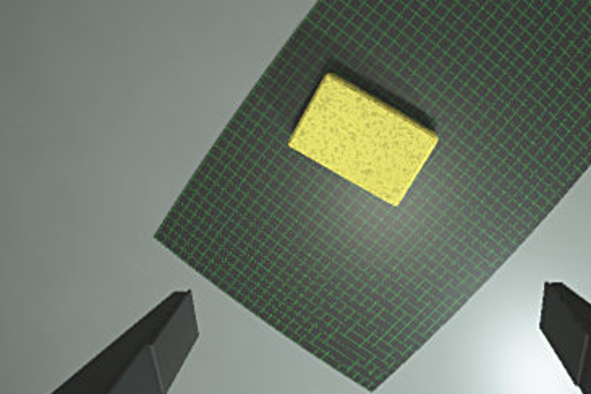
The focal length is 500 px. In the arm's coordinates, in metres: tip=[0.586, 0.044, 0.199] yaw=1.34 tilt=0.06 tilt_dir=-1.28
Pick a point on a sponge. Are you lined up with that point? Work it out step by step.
Sponge: pixel (363, 138)
Going straight down, the gripper lands at: (383, 134)
Gap right in the picture ~ -0.014 m
Gap up in the picture ~ -0.003 m
Picture right, in the arm's axes = (cos(yaw), sin(yaw)) = (cos(1.34), sin(1.34)) = (0.229, 0.973)
Picture up, in the arm's axes = (-sin(yaw), cos(yaw)) = (-0.973, 0.229)
Move = gap right * picture right + gap up * picture up = -0.014 * (0.229, 0.973) + (-0.003) * (-0.973, 0.229) = (0.000, -0.014) m
Goal = tip + move = (0.586, 0.044) + (0.000, -0.014) = (0.586, 0.030) m
Length of the move = sqrt(0.000**2 + (-0.014)**2) = 0.014 m
Lined up (within 0.02 m)? 0.014 < 0.02, so yes
